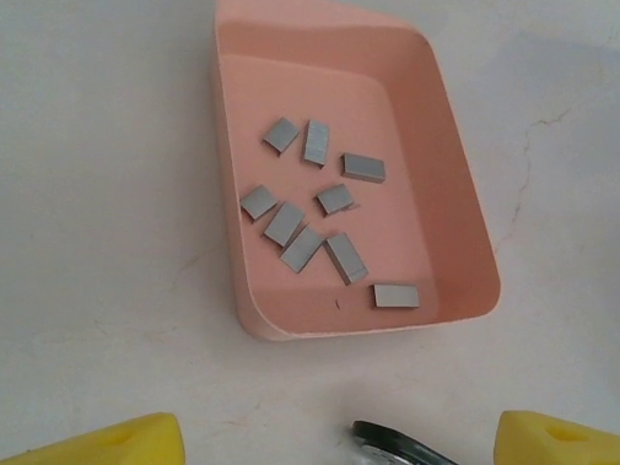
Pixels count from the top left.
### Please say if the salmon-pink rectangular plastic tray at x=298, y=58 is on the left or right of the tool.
left

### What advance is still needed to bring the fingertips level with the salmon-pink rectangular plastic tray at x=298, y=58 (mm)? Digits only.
240

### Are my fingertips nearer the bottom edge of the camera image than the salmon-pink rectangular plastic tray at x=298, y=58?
yes

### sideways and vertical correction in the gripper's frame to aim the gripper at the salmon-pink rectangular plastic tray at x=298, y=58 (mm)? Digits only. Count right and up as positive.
(-22, 55)

